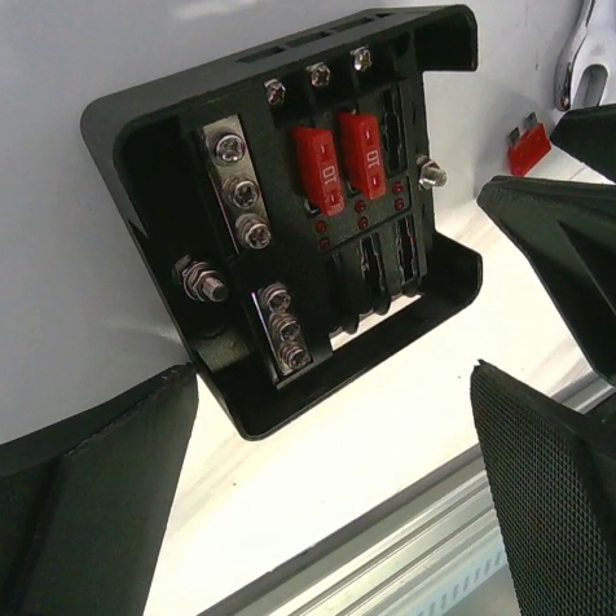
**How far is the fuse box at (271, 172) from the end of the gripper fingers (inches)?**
2.4 in away.

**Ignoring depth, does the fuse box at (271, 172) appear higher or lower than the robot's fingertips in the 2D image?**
In the 2D image, the fuse box at (271, 172) appears higher than the robot's fingertips.

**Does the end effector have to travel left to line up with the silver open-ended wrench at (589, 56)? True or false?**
false

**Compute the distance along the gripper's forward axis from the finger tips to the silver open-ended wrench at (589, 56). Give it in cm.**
About 10.9 cm, forward only.

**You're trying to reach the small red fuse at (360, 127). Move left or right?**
My answer: right.

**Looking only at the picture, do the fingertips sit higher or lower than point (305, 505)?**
The fingertips are higher in the picture.

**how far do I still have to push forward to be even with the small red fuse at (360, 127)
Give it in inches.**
0.8 in along the approach axis.

